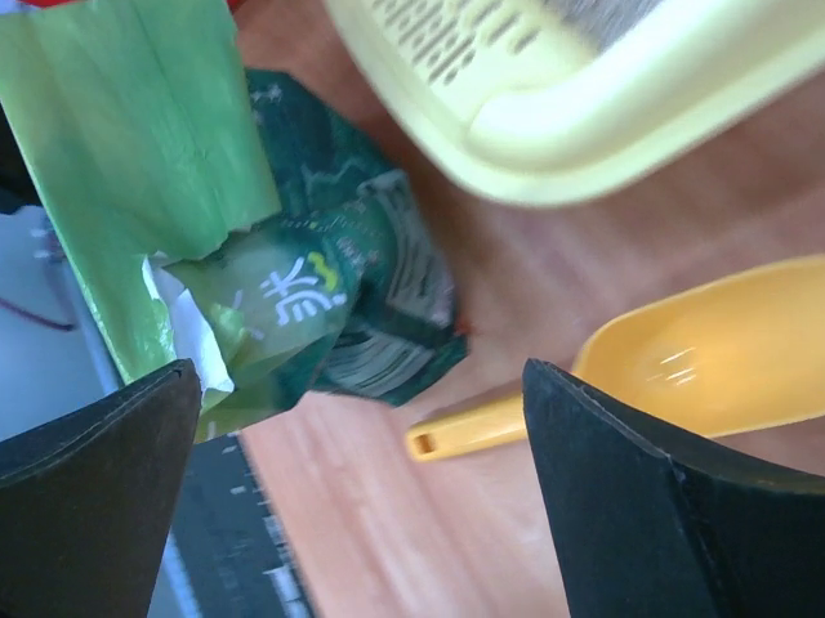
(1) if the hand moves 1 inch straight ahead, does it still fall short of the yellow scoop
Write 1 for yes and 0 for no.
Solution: 1
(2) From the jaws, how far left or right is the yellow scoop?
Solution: right by 6.4 inches
